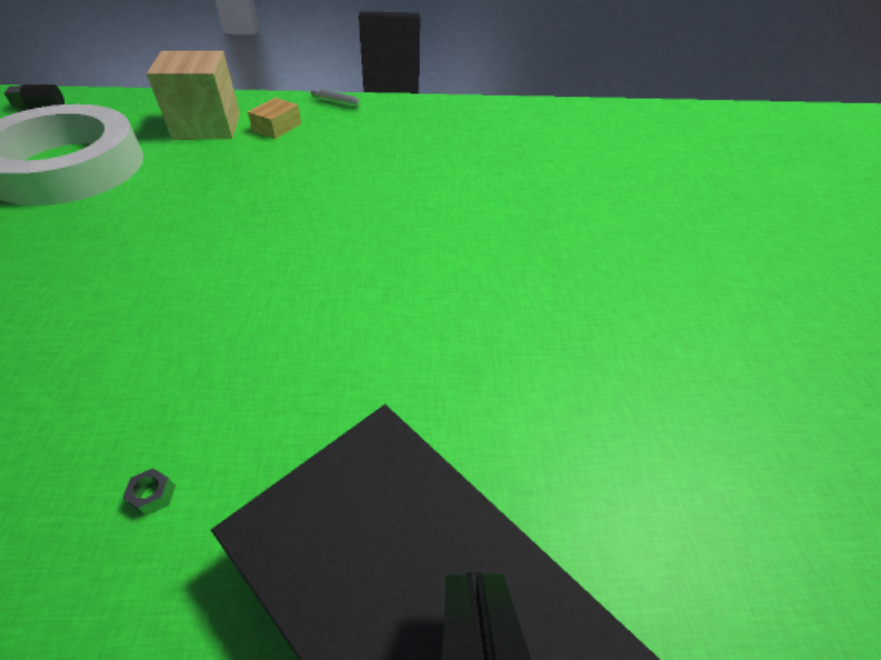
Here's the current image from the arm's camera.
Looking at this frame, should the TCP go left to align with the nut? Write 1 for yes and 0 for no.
1
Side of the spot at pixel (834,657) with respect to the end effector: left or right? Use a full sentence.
To center on the spot at pixel (834,657), the arm must translate right.
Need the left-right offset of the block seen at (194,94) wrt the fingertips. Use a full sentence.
The horizontal offset in the image from the tool tip to the block seen at (194,94) is 20.4 cm to the left.
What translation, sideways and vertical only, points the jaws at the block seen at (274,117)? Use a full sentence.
To aim the arm at the block seen at (274,117), jog it 14.6 cm to the left and 19.3 cm up.
